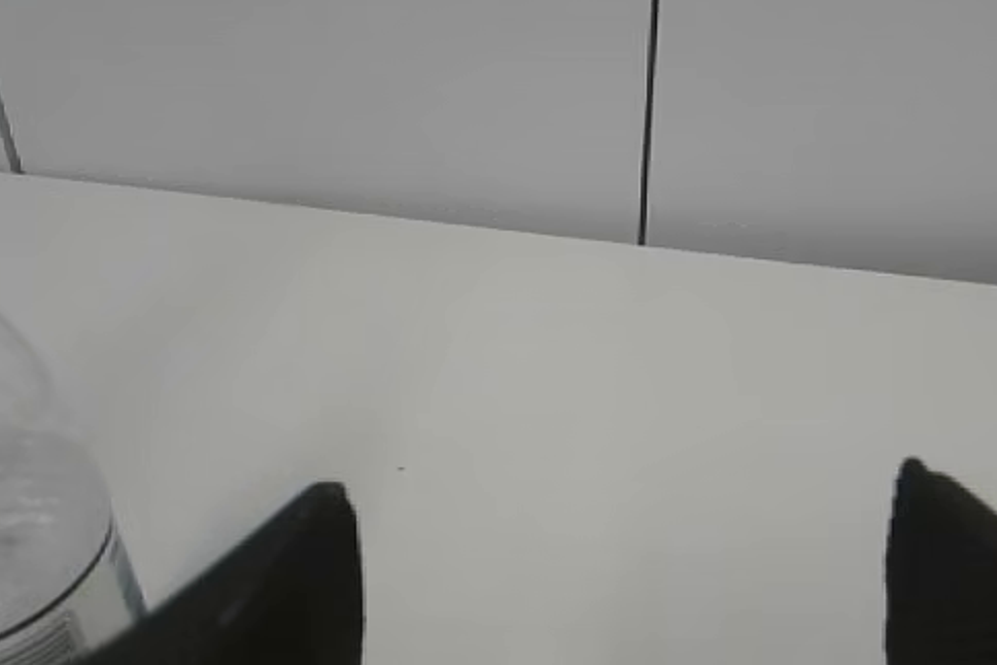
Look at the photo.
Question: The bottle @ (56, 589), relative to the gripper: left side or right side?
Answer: That's left.

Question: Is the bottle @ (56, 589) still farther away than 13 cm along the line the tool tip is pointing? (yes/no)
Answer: No

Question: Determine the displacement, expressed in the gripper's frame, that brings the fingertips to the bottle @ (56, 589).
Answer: Move the gripper 12.7 cm to the left, 7.6 cm down and 9.0 cm forward.

